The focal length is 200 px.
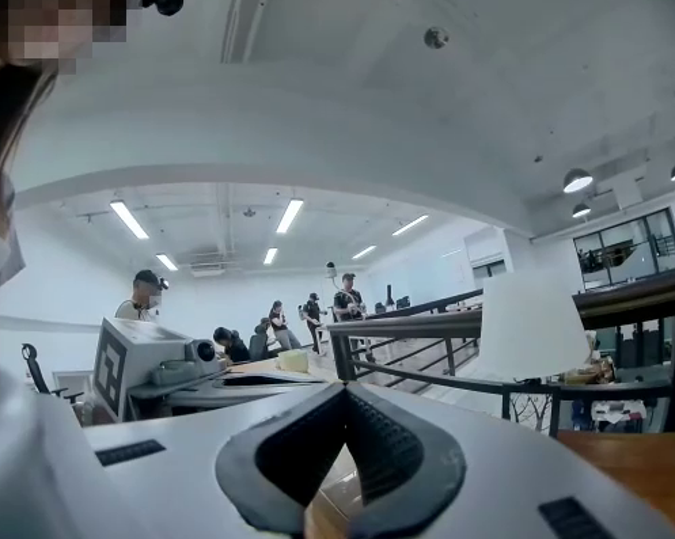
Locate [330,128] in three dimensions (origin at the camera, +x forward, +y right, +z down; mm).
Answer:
(1754, -74, -1330)

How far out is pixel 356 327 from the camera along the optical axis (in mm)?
1047

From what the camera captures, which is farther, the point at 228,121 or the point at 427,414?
the point at 228,121

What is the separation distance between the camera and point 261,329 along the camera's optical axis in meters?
2.968

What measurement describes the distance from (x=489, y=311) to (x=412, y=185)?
6.748 ft

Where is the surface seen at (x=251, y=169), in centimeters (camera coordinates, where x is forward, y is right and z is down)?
(136.8, -61.5, -72.7)

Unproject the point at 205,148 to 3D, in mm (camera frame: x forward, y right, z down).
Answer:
(1217, -922, -857)

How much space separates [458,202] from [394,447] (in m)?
2.962

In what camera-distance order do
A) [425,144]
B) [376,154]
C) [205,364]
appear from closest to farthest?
[205,364], [376,154], [425,144]

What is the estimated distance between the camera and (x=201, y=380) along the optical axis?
0.126 meters

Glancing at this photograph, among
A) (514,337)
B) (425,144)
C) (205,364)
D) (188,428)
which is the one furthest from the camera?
(425,144)

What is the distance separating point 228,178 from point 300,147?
61.9 cm

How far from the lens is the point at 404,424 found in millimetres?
61

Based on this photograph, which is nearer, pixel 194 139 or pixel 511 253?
pixel 194 139

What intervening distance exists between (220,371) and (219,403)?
2.27 inches

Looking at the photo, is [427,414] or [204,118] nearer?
[427,414]

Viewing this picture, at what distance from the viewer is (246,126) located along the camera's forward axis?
1.392 meters

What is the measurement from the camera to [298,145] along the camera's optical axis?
1556 mm

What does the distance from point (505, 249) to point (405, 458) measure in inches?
198.65

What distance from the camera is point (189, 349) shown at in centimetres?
13.7

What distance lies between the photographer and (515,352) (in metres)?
0.241

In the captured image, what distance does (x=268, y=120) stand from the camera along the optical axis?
1488 mm

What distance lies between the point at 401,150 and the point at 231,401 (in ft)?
8.477
